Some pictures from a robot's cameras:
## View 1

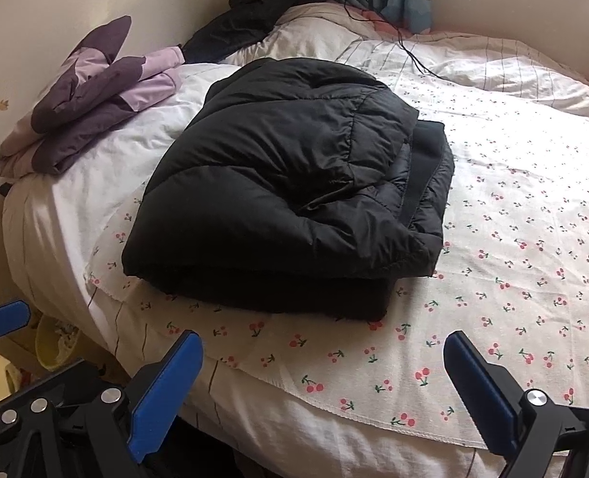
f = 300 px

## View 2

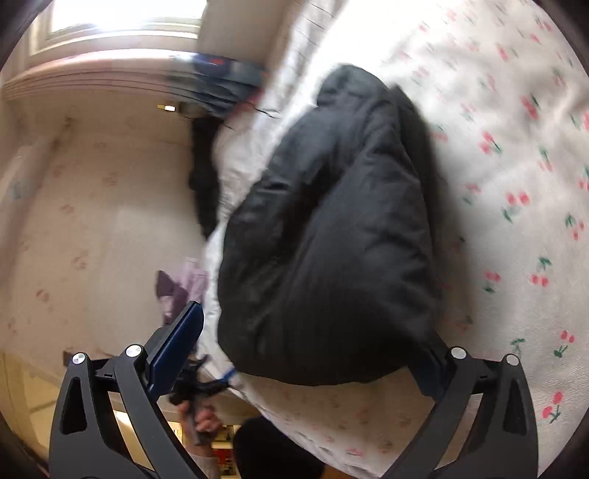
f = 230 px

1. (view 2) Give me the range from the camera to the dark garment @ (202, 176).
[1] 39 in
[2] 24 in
1
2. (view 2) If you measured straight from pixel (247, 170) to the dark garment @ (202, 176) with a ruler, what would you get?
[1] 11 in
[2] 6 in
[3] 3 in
1
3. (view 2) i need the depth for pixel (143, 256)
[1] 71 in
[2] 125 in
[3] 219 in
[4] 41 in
4
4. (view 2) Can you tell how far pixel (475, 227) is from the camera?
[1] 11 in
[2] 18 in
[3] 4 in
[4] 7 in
3
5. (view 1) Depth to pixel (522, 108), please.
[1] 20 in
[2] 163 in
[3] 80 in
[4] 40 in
1
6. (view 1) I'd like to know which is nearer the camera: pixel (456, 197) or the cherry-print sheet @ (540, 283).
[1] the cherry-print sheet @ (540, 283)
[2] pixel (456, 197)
1
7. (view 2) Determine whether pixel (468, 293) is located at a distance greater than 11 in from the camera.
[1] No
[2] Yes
1
